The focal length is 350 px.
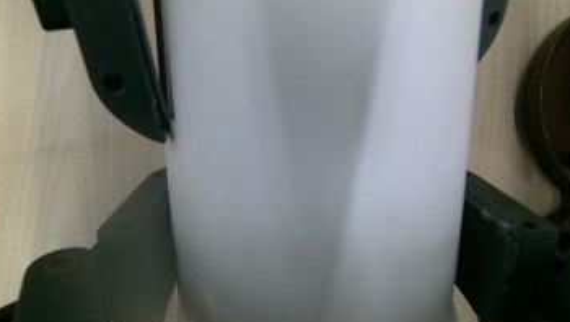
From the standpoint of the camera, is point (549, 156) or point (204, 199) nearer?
point (204, 199)

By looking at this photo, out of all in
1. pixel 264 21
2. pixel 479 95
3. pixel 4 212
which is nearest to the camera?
pixel 264 21

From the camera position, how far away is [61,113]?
0.518 ft

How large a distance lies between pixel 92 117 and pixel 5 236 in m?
0.07

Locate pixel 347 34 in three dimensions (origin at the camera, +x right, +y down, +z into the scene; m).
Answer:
(0.008, -0.016, 0.046)

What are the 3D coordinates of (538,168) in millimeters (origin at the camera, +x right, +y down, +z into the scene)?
(126, 4, 179)

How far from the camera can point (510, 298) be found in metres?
0.06

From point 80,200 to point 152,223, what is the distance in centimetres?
11.5

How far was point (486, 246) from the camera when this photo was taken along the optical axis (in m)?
0.06

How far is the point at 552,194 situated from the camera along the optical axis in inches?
7.02

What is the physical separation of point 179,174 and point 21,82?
14.7 centimetres

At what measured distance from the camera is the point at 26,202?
0.506 ft

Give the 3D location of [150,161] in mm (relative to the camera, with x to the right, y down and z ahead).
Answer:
(-62, 0, 161)

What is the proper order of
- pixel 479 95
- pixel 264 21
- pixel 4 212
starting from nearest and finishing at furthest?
pixel 264 21, pixel 4 212, pixel 479 95

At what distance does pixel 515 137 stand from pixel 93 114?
20.4 centimetres

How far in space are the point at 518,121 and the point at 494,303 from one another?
148 millimetres

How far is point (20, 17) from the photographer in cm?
15.8

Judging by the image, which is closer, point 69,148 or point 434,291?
point 434,291

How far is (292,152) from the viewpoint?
0.05 meters

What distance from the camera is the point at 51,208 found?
155 millimetres

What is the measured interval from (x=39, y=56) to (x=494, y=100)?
8.61 inches

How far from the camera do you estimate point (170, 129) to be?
0.06m
